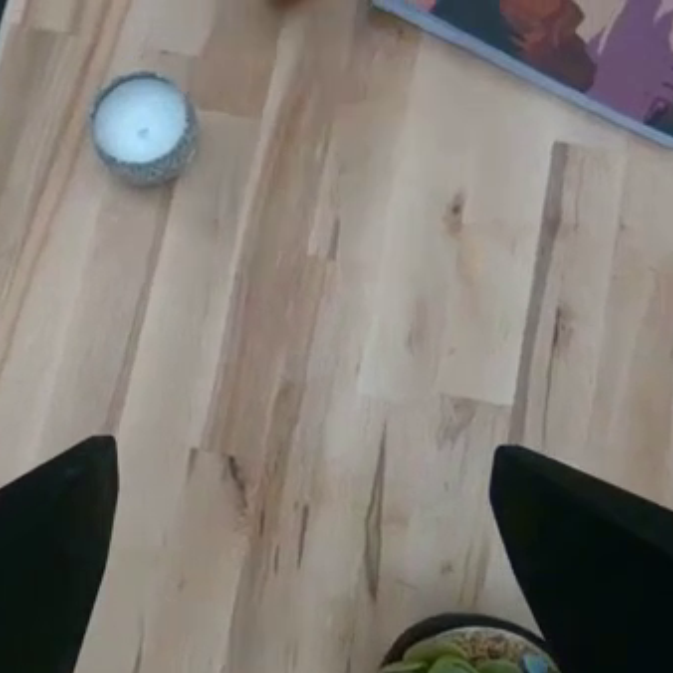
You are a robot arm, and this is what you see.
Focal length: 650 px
the small potted plant horizontal side vs hand = right
forward end effector travel left to the small potted plant (cm) = 12.5
in-hand camera vertical offset from the gripper axis to the small potted plant (cm; use signs: + is up) = -17.2
